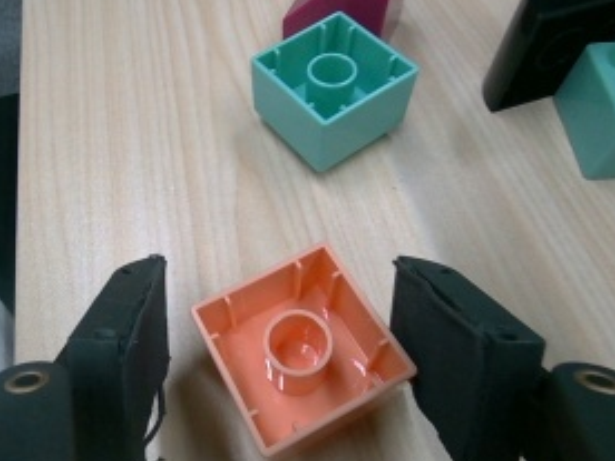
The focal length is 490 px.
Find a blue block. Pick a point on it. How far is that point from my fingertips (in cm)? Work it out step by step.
Where the fingertips would meet: at (275, 288), depth ~ 11.2 cm
Blue block: at (330, 76), depth ~ 13.5 cm
Forward = object depth - fingertip depth = 13.5 - 11.2 = 2.3 cm
Right of the fingertips ~ 1.7 cm
Down from the fingertips ~ -5.8 cm
Distance = sqrt(forward**2 + right**2 + down**2) = sqrt(2.3**2 + 1.7**2 + (-5.8)**2) = 6.5 cm
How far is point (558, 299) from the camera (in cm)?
11.5
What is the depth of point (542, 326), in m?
0.112
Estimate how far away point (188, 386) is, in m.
0.110
